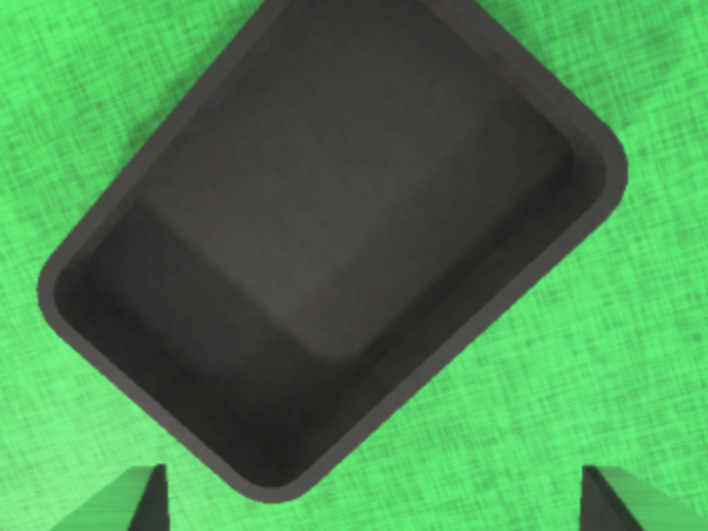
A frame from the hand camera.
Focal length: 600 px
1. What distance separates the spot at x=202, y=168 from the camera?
approx. 20.5 centimetres
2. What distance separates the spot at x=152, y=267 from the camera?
approx. 21.6 centimetres
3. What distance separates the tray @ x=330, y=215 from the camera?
approx. 20.9 centimetres
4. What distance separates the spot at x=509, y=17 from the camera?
approx. 19.2 centimetres
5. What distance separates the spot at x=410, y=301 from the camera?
approx. 21.9 centimetres
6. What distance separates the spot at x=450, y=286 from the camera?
approx. 21.7 centimetres
